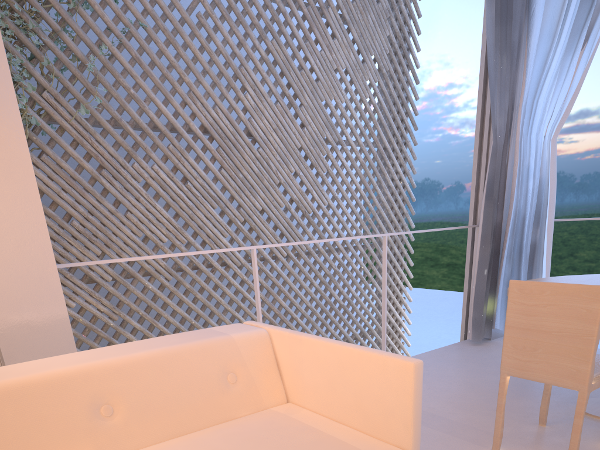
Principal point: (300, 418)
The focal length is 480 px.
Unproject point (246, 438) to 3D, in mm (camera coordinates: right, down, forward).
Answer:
(-90, 34, 822)

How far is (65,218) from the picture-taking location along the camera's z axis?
8.24ft

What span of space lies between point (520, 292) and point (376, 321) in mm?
3451

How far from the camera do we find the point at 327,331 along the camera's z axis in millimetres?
4083

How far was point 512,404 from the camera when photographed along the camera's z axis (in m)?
1.46

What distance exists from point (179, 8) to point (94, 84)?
66cm

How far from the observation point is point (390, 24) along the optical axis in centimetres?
378

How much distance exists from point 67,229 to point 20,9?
88 cm

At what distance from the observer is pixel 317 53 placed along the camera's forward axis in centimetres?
327

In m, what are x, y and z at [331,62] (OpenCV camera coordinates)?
(0.22, -2.49, 3.37)

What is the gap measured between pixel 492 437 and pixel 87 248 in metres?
2.35

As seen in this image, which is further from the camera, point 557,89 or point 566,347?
point 557,89

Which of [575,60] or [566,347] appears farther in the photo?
[575,60]

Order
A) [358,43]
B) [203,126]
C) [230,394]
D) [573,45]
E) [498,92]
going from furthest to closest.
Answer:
1. [358,43]
2. [203,126]
3. [498,92]
4. [573,45]
5. [230,394]

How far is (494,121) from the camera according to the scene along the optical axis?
177 centimetres

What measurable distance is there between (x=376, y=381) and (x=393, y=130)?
13.1ft

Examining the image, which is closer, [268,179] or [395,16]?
[268,179]

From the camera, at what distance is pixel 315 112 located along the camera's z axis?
337 centimetres

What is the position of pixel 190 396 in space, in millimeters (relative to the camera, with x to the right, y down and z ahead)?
(-202, -40, 891)

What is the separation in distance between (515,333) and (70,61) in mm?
2522

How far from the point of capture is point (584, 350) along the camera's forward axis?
951 mm

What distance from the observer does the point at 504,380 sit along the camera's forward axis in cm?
111

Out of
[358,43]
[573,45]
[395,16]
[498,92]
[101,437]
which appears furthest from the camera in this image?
[395,16]
